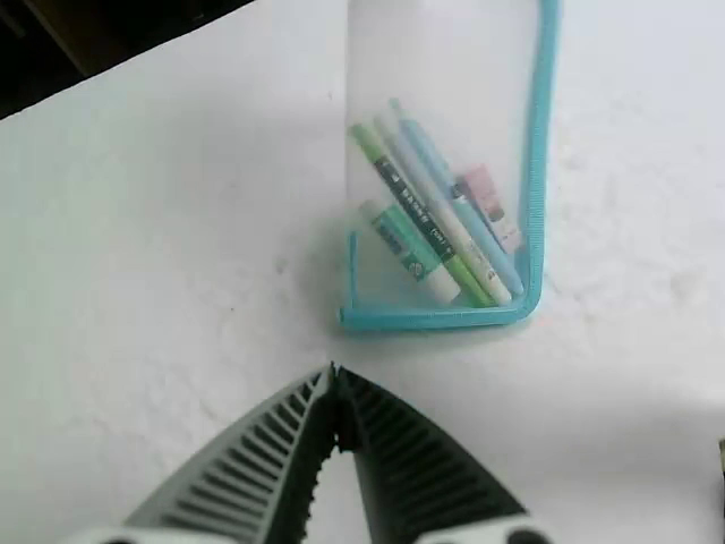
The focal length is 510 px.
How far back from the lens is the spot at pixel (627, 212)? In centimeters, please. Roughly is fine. About 34 cm.
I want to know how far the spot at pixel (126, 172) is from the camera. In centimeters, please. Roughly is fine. About 43 cm.
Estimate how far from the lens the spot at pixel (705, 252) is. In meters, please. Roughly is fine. About 0.32 m.
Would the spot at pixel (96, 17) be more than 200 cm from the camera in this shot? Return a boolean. False
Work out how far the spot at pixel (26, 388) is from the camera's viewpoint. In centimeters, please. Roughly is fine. About 37 cm.
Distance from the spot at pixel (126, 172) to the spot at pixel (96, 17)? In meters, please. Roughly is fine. About 1.20 m.
